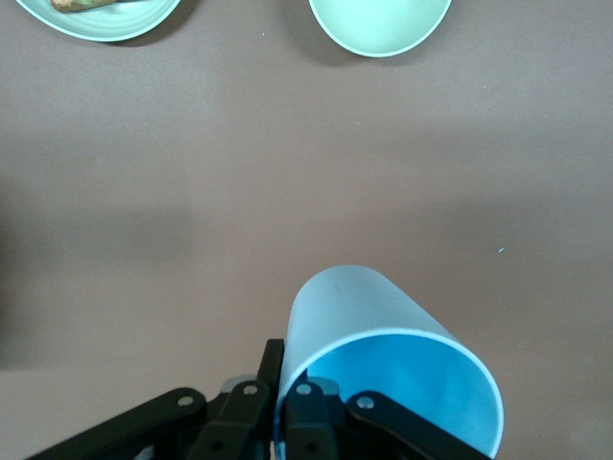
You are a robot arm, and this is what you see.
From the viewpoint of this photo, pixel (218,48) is 38 cm away.
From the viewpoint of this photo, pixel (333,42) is 39 cm away.
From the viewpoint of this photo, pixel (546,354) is 53 cm away.
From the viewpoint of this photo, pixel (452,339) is 12 cm away.
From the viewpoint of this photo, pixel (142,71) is 39 cm away.
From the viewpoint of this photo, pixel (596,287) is 50 cm away.
